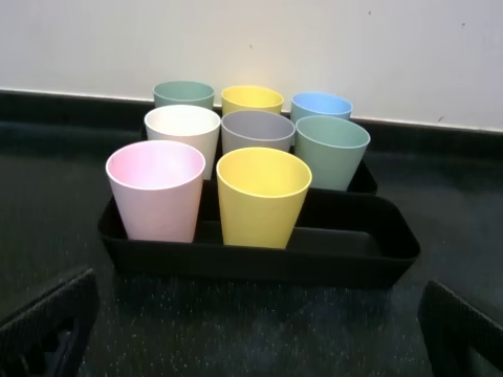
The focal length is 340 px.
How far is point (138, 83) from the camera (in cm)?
47.0
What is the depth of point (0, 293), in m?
0.25
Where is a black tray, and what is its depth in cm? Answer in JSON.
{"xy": [366, 228], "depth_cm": 33.6}
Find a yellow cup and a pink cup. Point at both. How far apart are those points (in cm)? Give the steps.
Yellow cup: pixel (263, 174), depth ≈ 29.6 cm
Pink cup: pixel (154, 168), depth ≈ 29.5 cm
Offset in the image plane ≈ 9.5 cm
Depth offset = 29.6 − 29.5 = 0.1 cm
Distance = √(offset in the image plane² + depth offset²) = √(9.5² + 0.1²) = 9.5 cm
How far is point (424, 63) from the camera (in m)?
0.44
